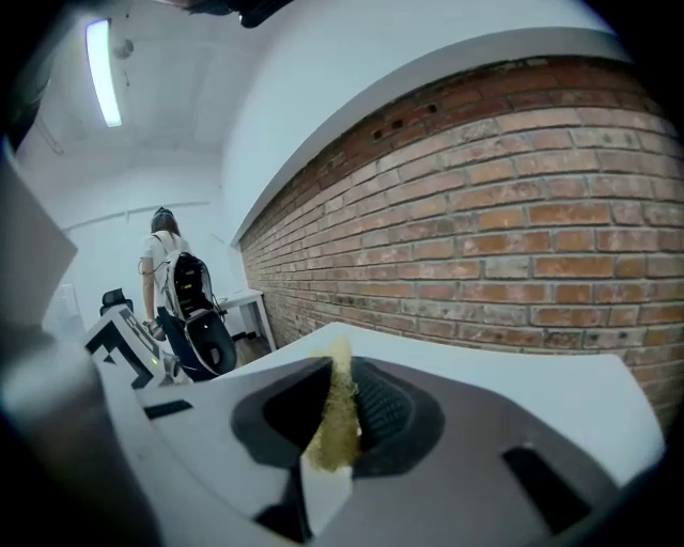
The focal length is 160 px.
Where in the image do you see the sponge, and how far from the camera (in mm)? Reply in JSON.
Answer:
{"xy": [339, 411], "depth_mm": 89}

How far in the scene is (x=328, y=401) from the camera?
3.71 inches

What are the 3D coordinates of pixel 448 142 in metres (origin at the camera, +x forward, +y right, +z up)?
(0.301, 0.270, 0.343)

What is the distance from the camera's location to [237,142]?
3.538 feet

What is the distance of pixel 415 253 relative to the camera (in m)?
0.440

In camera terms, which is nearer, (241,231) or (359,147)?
(359,147)

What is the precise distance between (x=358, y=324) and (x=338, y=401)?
0.584 m

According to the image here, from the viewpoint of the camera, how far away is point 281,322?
132.0 centimetres

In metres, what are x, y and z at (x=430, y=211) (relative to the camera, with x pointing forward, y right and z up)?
(0.385, 0.232, 0.174)

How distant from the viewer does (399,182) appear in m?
0.424

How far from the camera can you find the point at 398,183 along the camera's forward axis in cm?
42.7

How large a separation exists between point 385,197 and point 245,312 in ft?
7.620

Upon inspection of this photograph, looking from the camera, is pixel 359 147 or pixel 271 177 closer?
pixel 359 147

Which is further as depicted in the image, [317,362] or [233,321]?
[233,321]

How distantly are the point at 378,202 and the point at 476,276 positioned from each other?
354 millimetres

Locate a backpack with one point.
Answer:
(176, 292)

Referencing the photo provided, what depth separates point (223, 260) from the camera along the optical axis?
6.370 feet

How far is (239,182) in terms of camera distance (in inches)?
43.15

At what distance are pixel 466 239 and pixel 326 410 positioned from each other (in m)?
0.438
